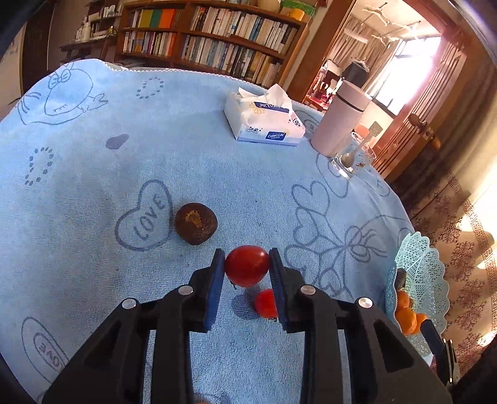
[INFO] the red tomato or the dark brown round fruit farther away: dark brown round fruit
[INFO] the tissue box or the spoon farther away: spoon
[INFO] range to the pink flask (cm): 30.3
[INFO] width (the dark brown round fruit) (cm): 3.7
[INFO] the spoon at (351, 158)–the pink flask at (340, 124) distance (cm): 7.4
